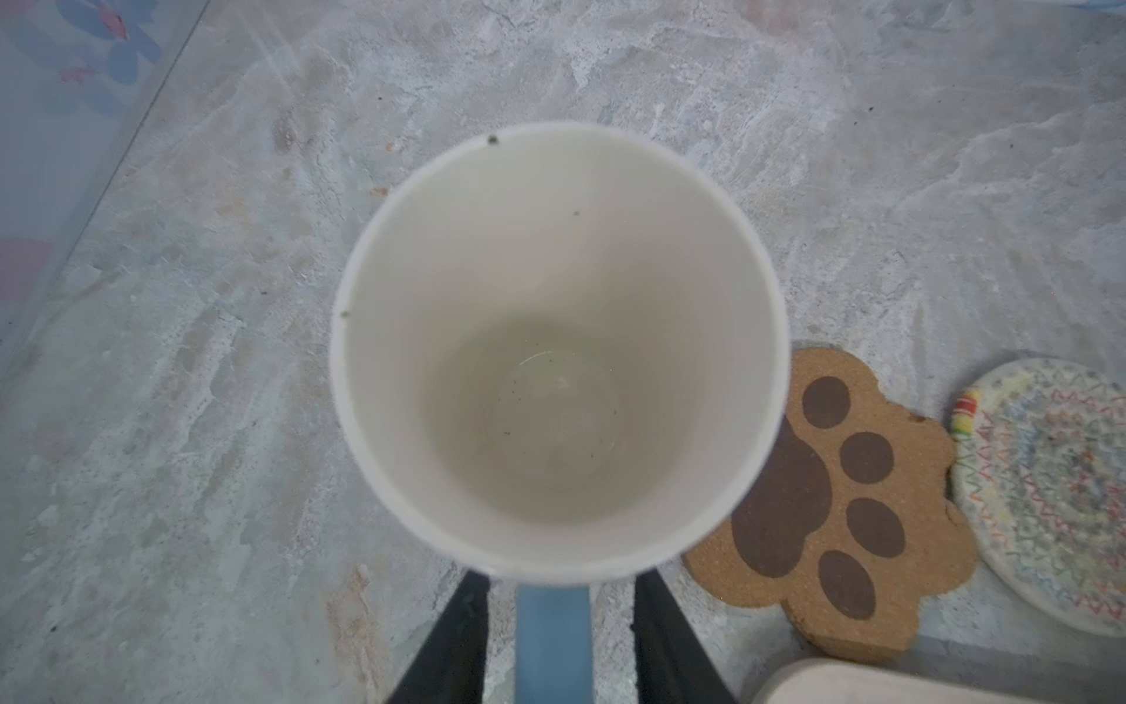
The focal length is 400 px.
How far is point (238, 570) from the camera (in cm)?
16.7
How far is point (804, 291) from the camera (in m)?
0.201
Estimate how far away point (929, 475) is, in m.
0.169
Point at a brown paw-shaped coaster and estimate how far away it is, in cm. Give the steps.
Location: (846, 536)
Opposite edges: (795, 626), (910, 412)
Apparent span = √((910 - 795)² + (626 - 412)²) = 243 px
True span ≈ 10.1 cm
Distance = focal length · true span / apparent span = 400 · 10.1 / 243 = 16.6 cm
